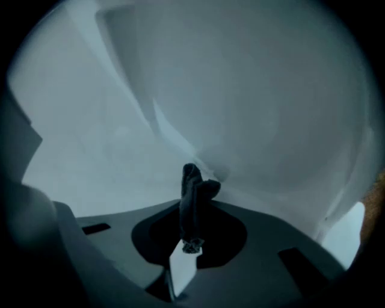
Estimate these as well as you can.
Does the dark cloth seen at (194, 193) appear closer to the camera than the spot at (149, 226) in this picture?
No.
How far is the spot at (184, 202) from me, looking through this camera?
About 0.094 metres.
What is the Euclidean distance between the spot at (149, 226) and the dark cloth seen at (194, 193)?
Close to 0.058 metres.
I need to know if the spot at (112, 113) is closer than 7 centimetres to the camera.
No.
